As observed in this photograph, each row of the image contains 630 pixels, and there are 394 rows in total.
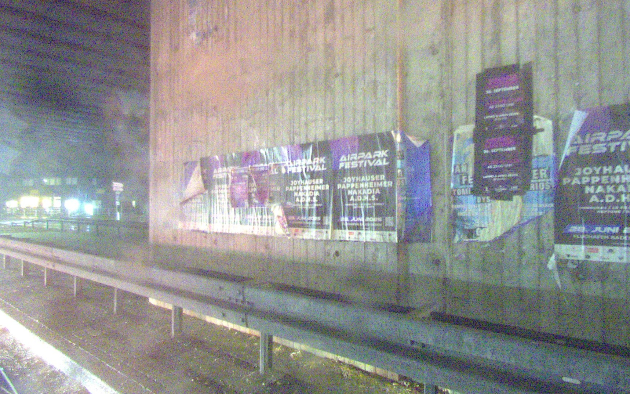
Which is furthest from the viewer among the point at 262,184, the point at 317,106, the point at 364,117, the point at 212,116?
the point at 212,116

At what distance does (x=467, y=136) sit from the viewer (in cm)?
252

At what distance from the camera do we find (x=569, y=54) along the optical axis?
7.16ft

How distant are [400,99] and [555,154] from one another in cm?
107

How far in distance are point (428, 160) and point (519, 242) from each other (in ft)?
2.64

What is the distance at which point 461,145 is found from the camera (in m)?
2.54

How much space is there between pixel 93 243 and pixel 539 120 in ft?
49.5

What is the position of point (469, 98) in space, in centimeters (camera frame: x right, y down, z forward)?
(103, -63, 250)

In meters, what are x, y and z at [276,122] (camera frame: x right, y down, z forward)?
(-0.38, -0.70, 3.54)

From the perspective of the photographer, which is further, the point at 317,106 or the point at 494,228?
the point at 317,106

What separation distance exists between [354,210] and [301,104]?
43.1 inches

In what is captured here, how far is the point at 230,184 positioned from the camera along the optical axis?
3899 millimetres

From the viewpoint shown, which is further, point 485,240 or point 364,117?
point 364,117

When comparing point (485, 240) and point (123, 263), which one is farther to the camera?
point (123, 263)

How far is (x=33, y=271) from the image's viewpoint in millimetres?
7413

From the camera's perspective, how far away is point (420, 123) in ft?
8.96

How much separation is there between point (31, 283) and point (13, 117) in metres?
11.5

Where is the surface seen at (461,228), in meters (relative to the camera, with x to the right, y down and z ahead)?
(0.98, 0.21, 2.51)

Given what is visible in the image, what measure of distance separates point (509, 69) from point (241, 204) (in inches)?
103

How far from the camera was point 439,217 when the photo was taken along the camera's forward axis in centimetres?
263

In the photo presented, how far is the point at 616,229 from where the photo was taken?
2.05 m

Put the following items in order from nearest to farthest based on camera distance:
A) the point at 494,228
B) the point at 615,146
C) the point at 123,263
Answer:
the point at 615,146
the point at 494,228
the point at 123,263

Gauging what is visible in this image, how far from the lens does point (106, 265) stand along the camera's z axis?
8215 mm
